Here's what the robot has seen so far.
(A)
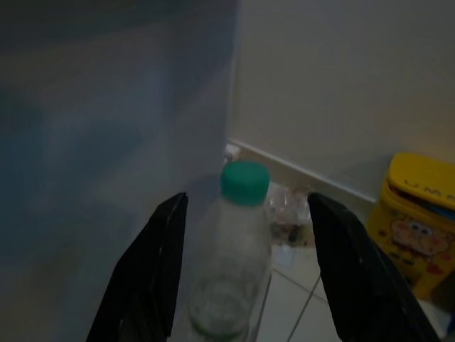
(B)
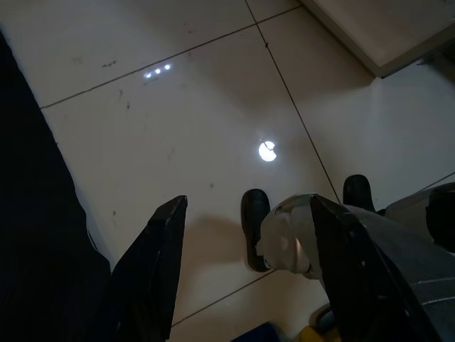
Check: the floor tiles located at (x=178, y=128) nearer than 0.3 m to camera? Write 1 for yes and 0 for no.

0

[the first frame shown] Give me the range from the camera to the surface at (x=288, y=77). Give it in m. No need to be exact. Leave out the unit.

0.85

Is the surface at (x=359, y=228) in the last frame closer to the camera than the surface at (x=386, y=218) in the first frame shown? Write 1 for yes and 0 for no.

1

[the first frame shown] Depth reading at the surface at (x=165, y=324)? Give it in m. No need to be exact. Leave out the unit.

0.07

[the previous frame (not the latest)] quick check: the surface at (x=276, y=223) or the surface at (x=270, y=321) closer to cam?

surface at (x=270, y=321)

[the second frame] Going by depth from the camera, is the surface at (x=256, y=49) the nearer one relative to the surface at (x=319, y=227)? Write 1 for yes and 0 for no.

0

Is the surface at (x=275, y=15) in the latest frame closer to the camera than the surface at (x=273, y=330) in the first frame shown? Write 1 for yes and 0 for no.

0

